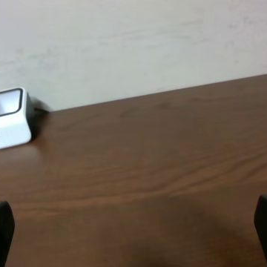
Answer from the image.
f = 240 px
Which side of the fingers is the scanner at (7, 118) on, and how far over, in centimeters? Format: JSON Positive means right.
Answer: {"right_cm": -23.9}
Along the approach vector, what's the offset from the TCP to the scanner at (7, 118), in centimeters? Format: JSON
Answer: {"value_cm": 35.9}
